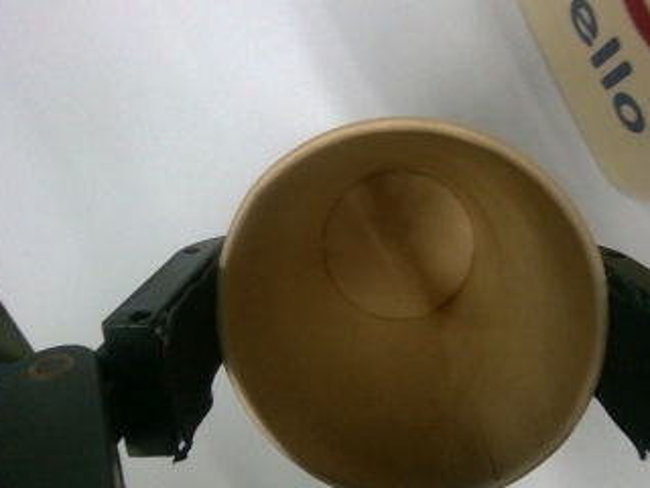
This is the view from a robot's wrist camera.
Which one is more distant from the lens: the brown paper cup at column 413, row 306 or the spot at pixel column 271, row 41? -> The spot at pixel column 271, row 41.
